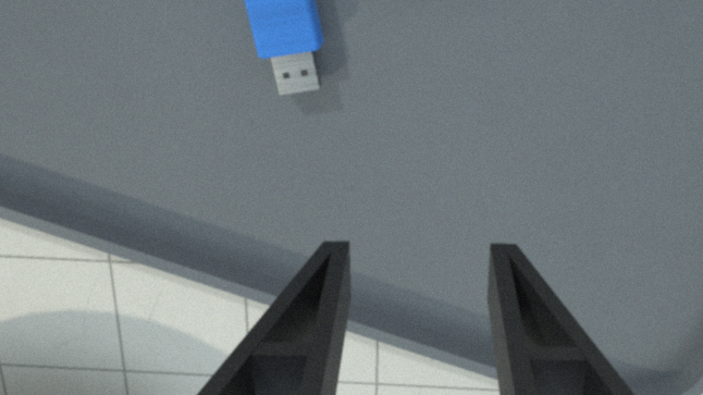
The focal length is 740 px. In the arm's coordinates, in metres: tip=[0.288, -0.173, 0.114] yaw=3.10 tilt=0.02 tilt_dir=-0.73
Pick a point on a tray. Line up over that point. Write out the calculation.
Tray: pixel (445, 97)
Spot straight below the gripper: (428, 60)
Error right in the image ≈ 0.005 m
Error up in the image ≈ -0.011 m
Image right, in the arm's axes = (cos(yaw), sin(yaw)) = (cos(3.10), sin(3.10)) = (-0.999, 0.042)
Image up, in the arm's axes = (-sin(yaw), cos(yaw)) = (-0.042, -0.999)
Move = error right * image right + error up * image up = 0.005 * (-0.999, 0.042) + (-0.011) * (-0.042, -0.999) = (-0.005, 0.011) m
Goal = tip + move = (0.288, -0.173) + (-0.005, 0.011) = (0.283, -0.162) m
Length of the move = sqrt((-0.005)^2 + 0.011^2) = 0.012 m
Lined up before moving (within 0.02 m)? 0.012 < 0.02, so yes
